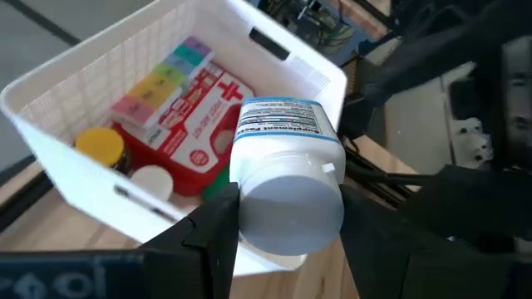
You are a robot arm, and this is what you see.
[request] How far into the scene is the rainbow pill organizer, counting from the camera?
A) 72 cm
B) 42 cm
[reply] B) 42 cm
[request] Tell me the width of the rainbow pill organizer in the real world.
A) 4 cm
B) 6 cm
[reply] B) 6 cm
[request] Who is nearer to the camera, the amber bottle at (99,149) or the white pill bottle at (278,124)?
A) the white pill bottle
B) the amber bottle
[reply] A) the white pill bottle
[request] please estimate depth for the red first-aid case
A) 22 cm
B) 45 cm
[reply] B) 45 cm
